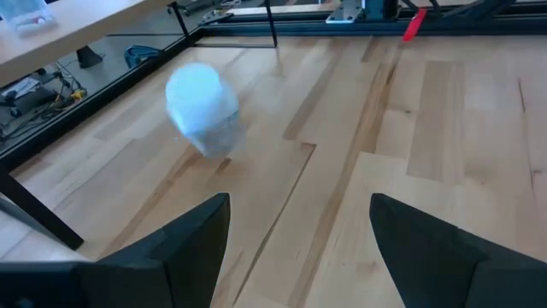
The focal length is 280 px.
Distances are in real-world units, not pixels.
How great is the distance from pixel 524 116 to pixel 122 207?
39.8cm

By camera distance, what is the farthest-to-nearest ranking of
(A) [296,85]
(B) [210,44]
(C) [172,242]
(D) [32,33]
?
(B) [210,44], (A) [296,85], (D) [32,33], (C) [172,242]

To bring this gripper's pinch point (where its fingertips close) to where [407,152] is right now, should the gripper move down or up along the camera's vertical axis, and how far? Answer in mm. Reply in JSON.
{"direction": "up", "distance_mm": 23}

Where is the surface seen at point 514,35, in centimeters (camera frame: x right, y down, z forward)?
(32.6, -16.5, 37.4)

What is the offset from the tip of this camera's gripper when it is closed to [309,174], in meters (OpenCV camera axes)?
(0.021, -0.002, 0.148)

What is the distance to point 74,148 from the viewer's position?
1.195ft

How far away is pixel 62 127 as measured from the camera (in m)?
0.394

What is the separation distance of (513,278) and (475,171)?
217 millimetres

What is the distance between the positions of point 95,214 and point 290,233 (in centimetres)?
19.5

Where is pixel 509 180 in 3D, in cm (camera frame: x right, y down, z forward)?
(18.5, 1.9, 21.6)

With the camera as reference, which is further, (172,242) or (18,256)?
(18,256)

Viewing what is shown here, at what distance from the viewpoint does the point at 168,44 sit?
1.774 feet

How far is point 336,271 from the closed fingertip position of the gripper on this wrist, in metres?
0.105

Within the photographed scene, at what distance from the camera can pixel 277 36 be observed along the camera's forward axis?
20.65 inches

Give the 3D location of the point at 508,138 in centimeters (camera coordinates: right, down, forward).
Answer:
(21.0, -1.6, 24.7)

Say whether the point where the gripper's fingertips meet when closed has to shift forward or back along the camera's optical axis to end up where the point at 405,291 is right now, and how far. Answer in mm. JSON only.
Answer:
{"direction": "back", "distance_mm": 26}

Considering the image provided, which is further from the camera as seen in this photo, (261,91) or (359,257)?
(261,91)

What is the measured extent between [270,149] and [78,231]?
0.652 ft

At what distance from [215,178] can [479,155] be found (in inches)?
9.53

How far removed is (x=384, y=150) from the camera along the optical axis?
10.39 inches

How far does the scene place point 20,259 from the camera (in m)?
0.244

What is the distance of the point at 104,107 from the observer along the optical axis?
43.6 cm

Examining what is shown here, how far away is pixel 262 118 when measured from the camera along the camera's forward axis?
33.8cm

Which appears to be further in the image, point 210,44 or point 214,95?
point 210,44

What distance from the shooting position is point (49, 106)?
8.117ft

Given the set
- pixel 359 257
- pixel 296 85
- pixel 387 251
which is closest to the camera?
pixel 387 251
